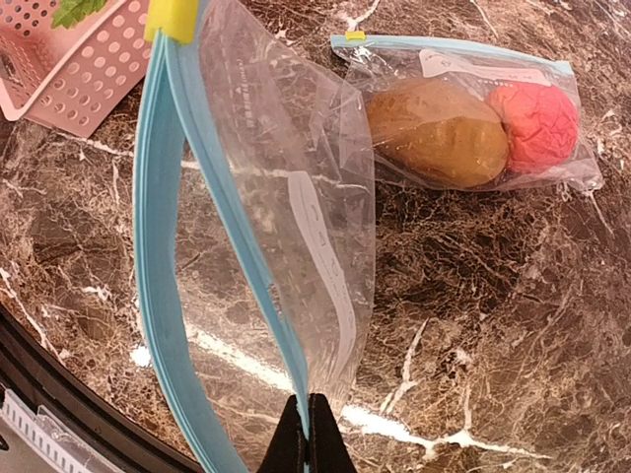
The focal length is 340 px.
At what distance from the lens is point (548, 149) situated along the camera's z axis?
0.16 m

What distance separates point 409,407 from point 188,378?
179mm

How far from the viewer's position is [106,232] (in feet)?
0.77

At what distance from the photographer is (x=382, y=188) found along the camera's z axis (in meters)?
0.22

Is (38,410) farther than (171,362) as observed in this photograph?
Yes

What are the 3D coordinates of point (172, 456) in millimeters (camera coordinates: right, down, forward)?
(-107, 175, 215)

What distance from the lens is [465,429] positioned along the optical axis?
201mm

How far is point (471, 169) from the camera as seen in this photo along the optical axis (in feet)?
0.54

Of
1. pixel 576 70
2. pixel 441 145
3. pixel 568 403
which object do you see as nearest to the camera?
pixel 441 145

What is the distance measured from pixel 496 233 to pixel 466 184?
0.06 meters

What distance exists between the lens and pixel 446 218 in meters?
0.21

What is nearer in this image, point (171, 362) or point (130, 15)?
point (171, 362)

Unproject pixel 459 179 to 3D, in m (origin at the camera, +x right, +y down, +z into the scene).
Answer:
(0.084, -0.031, 0.171)

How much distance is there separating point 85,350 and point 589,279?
0.41 m

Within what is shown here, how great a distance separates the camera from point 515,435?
0.645 feet

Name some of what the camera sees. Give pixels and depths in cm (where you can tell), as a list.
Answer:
- brown-orange bun (439, 133): 16.2 cm
- zip-top bag (287, 196)
- marble table (494, 325): 20.7 cm

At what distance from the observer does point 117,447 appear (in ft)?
0.71

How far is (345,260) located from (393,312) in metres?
0.05
